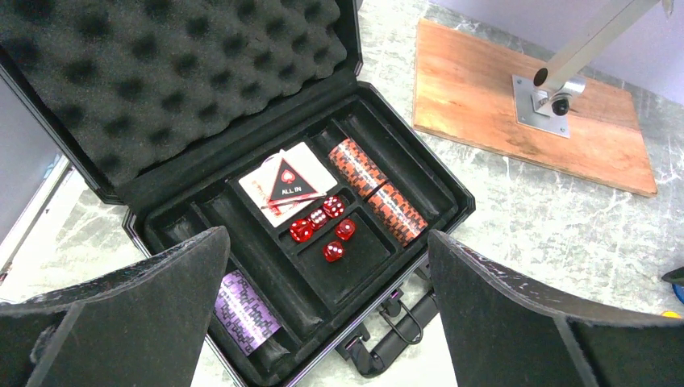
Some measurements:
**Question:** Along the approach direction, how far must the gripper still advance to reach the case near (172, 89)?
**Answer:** 7.5 in forward.

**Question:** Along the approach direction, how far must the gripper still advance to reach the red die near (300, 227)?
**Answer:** 5.0 in forward.

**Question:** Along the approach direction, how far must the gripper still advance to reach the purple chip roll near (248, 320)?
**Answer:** 1.0 in forward.

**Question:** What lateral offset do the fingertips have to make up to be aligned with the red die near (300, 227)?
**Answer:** That's 1.5 in left.

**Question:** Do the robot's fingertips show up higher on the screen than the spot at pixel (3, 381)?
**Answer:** Yes.

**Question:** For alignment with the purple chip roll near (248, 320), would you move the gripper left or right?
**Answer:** The purple chip roll near (248, 320)? left.

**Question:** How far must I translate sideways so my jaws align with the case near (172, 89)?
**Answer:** 5.8 in left, more or less.

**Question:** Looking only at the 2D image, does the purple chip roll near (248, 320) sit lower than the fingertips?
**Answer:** Yes.

